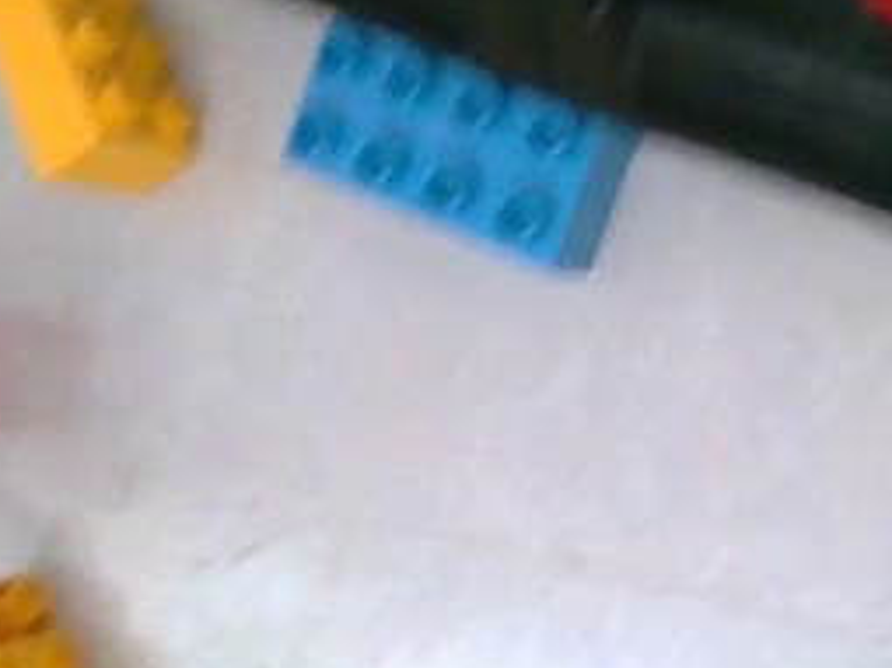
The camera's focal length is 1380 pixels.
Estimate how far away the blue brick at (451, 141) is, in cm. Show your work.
Real size ≈ 6.5 cm
Edge pixels: (310, 83), (611, 207)
Size in pixels = √((611 - 310)² + (207 - 83)²) = 326 px
Depth = focal length · real size / size in pixels = 1380 · 6.5 / 326 = 27.5 cm
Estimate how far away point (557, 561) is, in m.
0.269
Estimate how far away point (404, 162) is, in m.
0.262
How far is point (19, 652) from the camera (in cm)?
30.1
